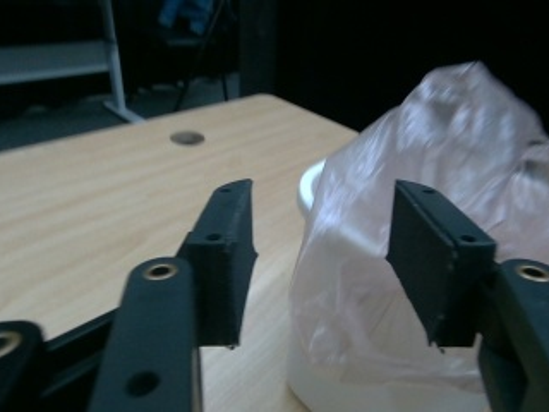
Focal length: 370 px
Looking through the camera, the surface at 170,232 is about 375 mm away.
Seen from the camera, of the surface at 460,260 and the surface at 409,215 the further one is the surface at 409,215.
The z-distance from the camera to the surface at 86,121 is 2034 mm.
